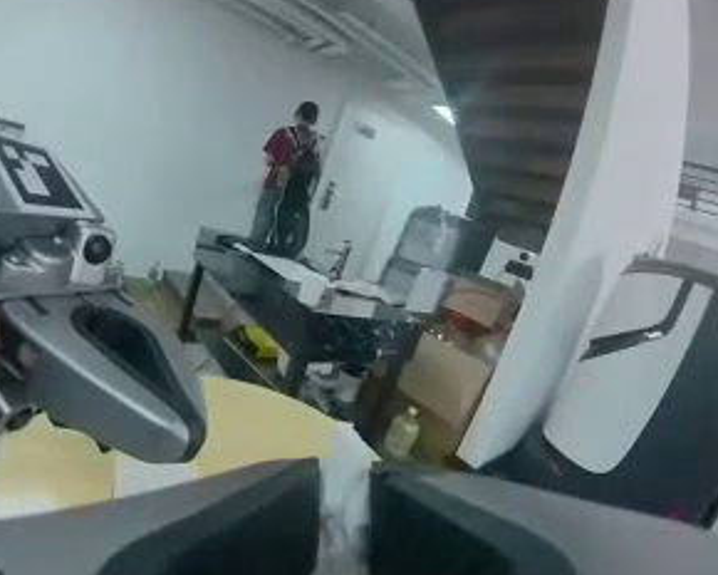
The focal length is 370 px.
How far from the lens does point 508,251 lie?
2007 mm

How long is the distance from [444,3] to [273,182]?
1.827 metres

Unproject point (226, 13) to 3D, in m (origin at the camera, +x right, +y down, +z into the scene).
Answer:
(-1.076, -2.260, 2.564)

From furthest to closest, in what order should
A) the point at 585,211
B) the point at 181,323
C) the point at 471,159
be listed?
the point at 471,159 > the point at 181,323 > the point at 585,211

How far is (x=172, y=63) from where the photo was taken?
2475 mm

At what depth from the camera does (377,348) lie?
1.168 metres

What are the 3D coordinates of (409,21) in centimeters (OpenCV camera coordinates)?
(39.1, -194.4, 239.0)

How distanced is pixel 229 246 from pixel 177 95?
2048 millimetres

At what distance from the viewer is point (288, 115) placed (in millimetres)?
3263

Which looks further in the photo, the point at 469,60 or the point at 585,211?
the point at 469,60

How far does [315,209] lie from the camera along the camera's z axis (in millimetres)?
3819

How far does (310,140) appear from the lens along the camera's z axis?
2.915 metres

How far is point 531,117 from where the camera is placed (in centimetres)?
232.2

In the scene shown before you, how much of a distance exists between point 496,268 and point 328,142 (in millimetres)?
2360

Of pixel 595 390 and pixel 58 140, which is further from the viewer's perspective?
pixel 58 140

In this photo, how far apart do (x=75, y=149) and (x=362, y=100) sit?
2761 mm

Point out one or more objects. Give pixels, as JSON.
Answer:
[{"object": "crumpled whitish scrap", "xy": [347, 568]}]

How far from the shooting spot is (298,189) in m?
2.938
